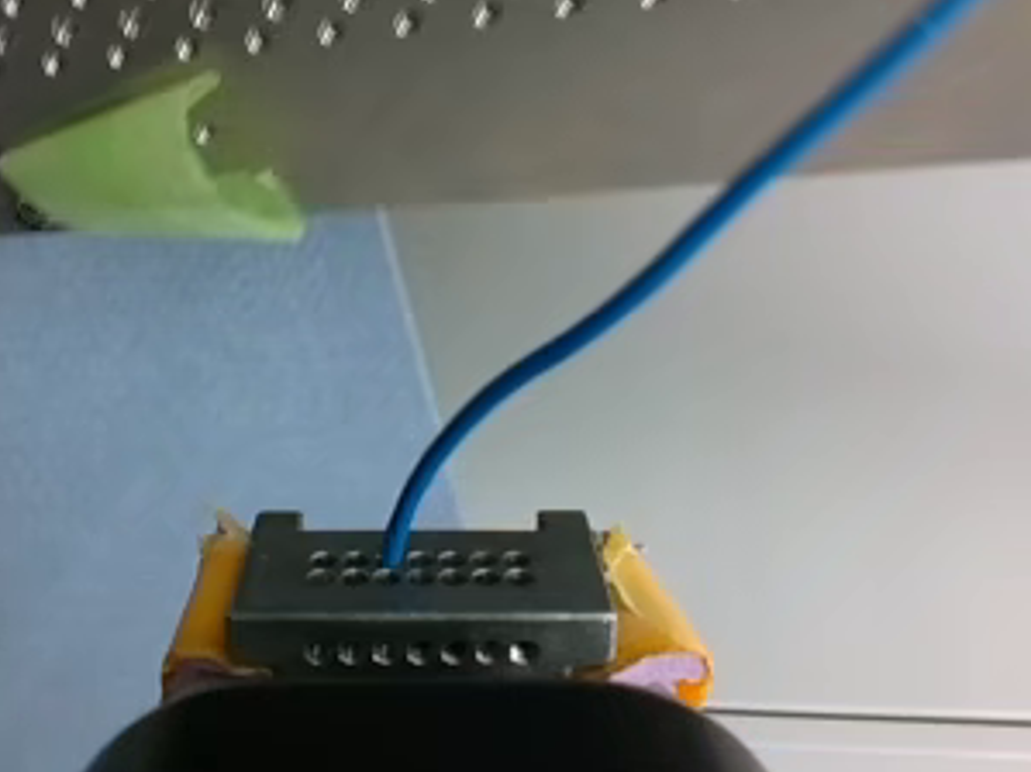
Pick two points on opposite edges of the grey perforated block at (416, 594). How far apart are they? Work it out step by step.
Real size: about 4.0 cm
Endpoints: (236, 594), (608, 594)
Apparent size = 608 - 236 = 372 px
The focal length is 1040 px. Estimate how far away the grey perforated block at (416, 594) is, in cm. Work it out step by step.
Distance from the camera = focal length * real size / apparent size = 1040 * 4.0 / 372 = 11.2 cm
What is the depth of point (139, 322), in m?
0.42
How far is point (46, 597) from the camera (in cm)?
57.9
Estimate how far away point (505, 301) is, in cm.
38.1
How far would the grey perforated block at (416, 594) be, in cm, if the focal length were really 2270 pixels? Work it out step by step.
Distance from the camera = focal length * real size / apparent size = 2270 * 4.0 / 372 = 24.4 cm
